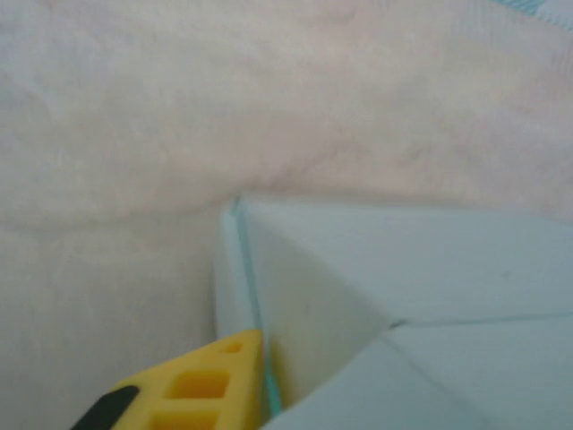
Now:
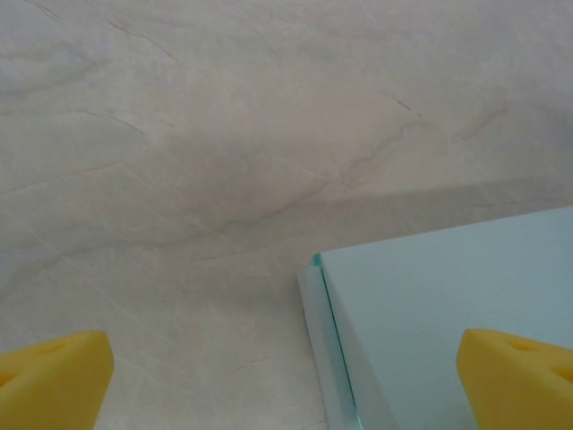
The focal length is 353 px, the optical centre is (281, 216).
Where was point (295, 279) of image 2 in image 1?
[207, 287]
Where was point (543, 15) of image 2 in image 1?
[455, 84]
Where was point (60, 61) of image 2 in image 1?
out of view
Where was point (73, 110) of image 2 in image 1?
out of view
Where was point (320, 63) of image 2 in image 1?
[259, 78]
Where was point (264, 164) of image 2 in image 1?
[187, 159]
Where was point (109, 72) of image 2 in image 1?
[18, 38]
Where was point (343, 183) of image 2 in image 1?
[273, 190]
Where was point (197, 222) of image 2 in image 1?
[93, 209]
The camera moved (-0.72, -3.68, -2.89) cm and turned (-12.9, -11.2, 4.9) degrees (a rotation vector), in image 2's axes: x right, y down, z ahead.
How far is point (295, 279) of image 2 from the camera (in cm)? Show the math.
In image 1: (207, 287)
Lens distortion: small
Without the rotation = (207, 287) rotated by (12.9, 11.2, -4.9) degrees = (281, 209)
Shift in y = 209 - 279 = -70 px
Pixels from centre = 209 - 216 = -7 px
Depth = (focal length * move down - pixels from centre * move ahead) / shift = (353 * (-3.68) - (-7) * (-2.89)) / (-70) = (-1299.04 - 20.23) / (-70) = -1319.27 / (-70) = 18.8 cm
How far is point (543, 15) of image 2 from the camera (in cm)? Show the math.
In image 1: (455, 84)
Lens distortion: small
Without the rotation = (455, 84) rotated by (12.9, 11.2, -4.9) degrees = (565, -68)
Shift in y = -68 - 15 = -83 px
Pixels from centre = -68 - 216 = -284 px
Depth = (focal length * move down - pixels from centre * move ahead) / shift = (353 * (-3.68) - (-284) * (-2.89)) / (-83) = (-1299.04 - 820.76) / (-83) = -2119.8 / (-83) = 25.5 cm
